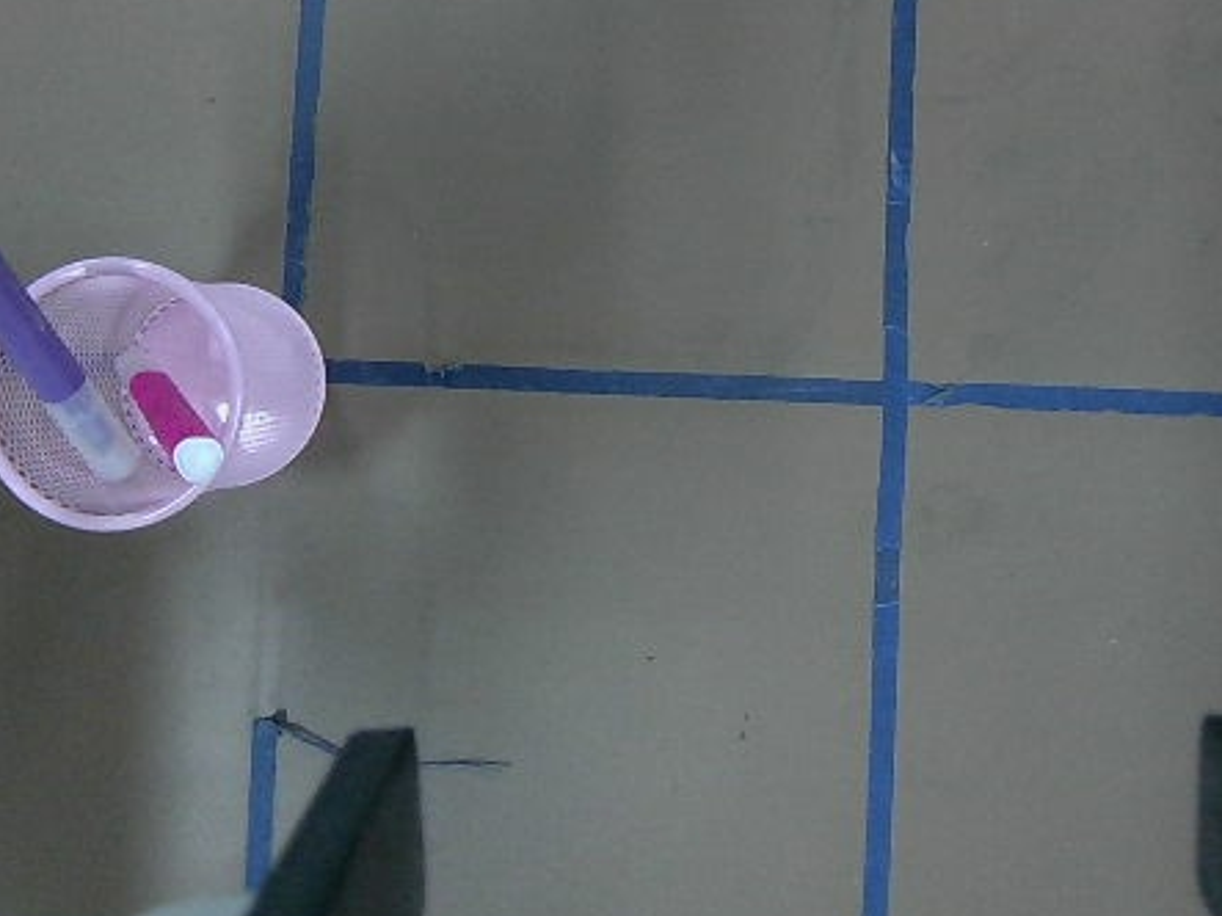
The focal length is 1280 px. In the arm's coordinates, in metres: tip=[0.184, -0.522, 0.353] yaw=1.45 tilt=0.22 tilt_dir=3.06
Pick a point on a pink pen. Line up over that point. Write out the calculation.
Pink pen: at (183, 434)
Where the gripper would land: (752, 533)
Error right in the picture ≈ -0.198 m
Error up in the picture ≈ 0.044 m
Picture right, in the arm's axes = (cos(yaw), sin(yaw)) = (cos(1.45), sin(1.45)) = (0.121, 0.993)
Picture up, in the arm's axes = (-sin(yaw), cos(yaw)) = (-0.993, 0.121)
Move = error right * picture right + error up * picture up = -0.198 * (0.121, 0.993) + 0.044 * (-0.993, 0.121) = (-0.068, -0.191) m
Target = tip + move = (0.184, -0.522) + (-0.068, -0.191) = (0.116, -0.713) m
Distance to move = sqrt((-0.068)^2 + (-0.191)^2) = 0.203 m
Lined up before the move (within 0.02 m)? 0.203 >= 0.02, so no
